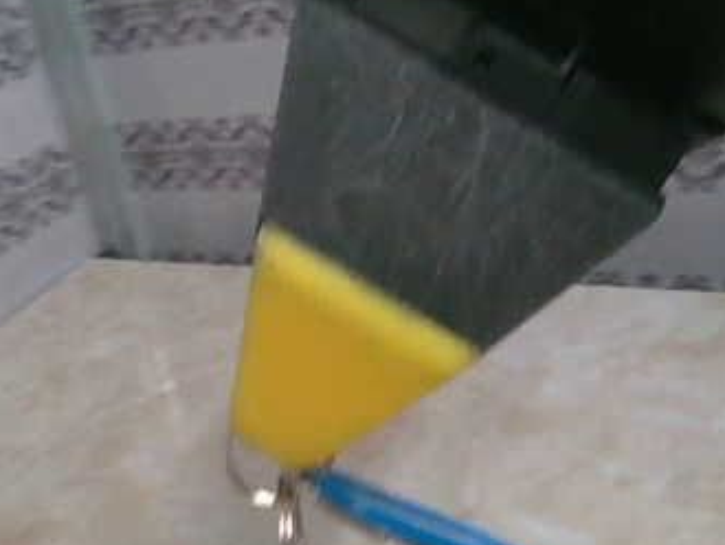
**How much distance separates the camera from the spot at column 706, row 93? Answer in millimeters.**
129 millimeters or so.

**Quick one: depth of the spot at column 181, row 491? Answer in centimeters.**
The camera is 47.0 centimeters from the spot at column 181, row 491.

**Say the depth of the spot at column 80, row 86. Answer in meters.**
Its depth is about 0.810 meters.

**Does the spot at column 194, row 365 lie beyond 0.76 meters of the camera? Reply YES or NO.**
NO

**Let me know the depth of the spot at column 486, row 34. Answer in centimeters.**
13.3 centimeters or so.

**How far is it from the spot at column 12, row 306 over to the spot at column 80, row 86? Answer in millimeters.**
Around 217 millimeters.

